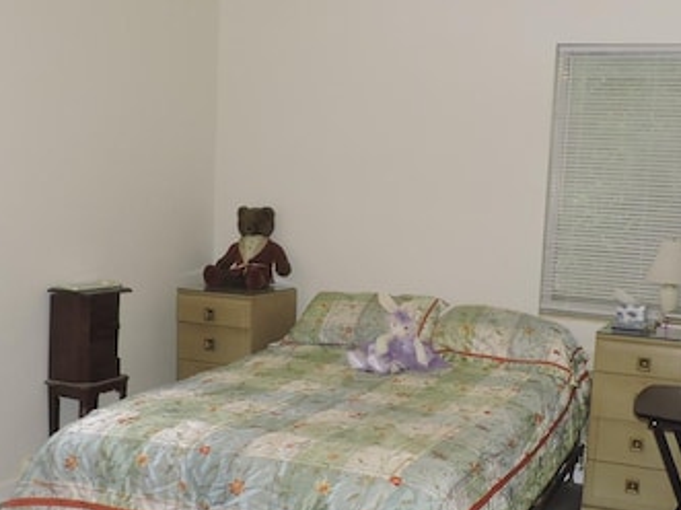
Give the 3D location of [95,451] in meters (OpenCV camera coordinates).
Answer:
(-0.79, 0.64, 3.10)

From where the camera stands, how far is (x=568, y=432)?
397 cm

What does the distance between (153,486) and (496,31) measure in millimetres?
2808

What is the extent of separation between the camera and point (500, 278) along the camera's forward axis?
4.69 m

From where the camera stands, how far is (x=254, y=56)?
525 centimetres

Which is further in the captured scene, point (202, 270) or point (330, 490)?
point (202, 270)

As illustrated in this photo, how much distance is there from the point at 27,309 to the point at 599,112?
9.02 feet

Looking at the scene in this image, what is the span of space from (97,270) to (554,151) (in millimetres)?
2247

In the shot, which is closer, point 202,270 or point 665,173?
point 665,173

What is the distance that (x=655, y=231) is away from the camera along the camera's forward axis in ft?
14.4

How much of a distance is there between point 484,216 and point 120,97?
1.84 meters

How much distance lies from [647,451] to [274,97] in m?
2.70

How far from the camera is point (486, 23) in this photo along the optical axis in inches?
184

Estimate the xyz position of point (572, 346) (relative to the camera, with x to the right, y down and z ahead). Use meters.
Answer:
(1.07, 0.42, 4.28)

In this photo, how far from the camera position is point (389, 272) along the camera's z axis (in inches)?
195

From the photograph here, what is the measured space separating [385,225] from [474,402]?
5.12ft

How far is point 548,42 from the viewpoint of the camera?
4.54 metres

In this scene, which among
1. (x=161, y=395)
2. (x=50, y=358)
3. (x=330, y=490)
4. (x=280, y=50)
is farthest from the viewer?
(x=280, y=50)

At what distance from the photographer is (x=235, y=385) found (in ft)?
12.5

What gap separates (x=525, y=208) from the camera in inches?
182

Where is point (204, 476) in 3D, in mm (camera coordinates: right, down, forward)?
(-418, 685, 2939)

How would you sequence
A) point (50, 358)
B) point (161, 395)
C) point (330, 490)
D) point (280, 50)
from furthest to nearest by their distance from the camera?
point (280, 50)
point (50, 358)
point (161, 395)
point (330, 490)

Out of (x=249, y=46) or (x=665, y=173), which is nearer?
(x=665, y=173)
